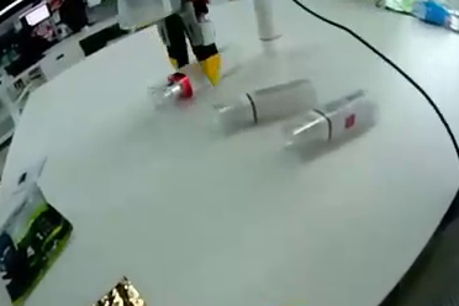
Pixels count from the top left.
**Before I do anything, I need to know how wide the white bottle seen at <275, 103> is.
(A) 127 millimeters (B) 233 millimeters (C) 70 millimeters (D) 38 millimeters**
(D) 38 millimeters

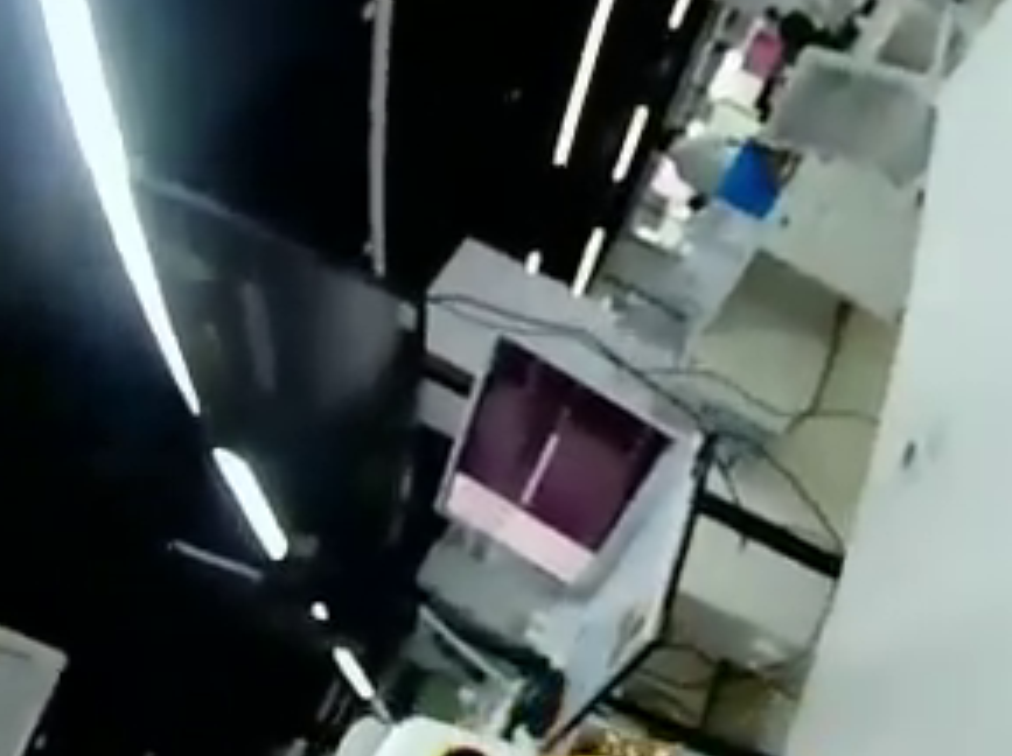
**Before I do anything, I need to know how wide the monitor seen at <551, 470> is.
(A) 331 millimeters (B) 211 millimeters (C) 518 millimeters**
(B) 211 millimeters

